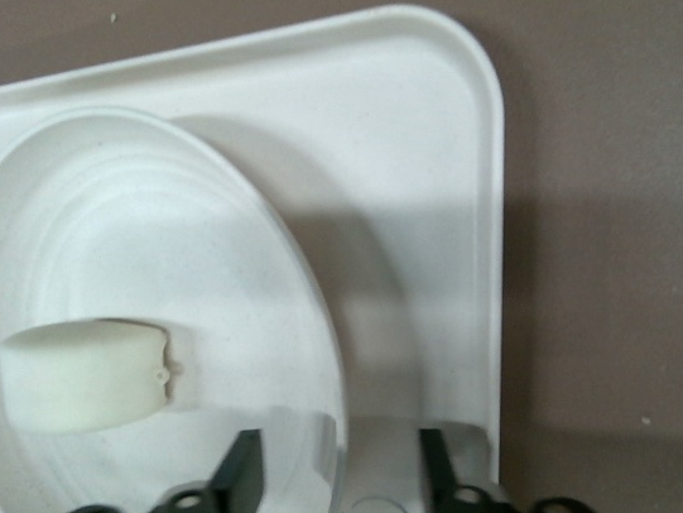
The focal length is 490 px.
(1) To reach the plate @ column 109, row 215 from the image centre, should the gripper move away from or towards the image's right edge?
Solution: away from
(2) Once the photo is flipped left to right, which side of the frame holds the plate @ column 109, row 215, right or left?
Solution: right
